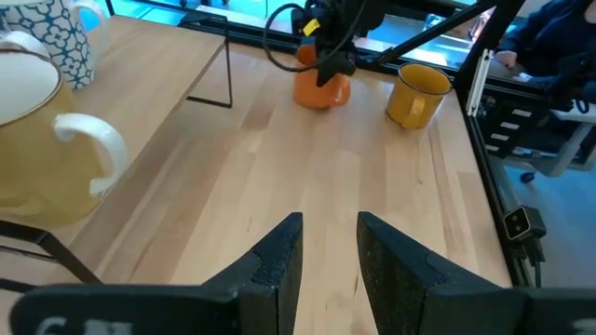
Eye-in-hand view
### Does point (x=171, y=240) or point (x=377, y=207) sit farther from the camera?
point (x=377, y=207)

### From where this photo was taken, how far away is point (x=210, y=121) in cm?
58.1cm

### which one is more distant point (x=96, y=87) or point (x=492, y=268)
point (x=492, y=268)

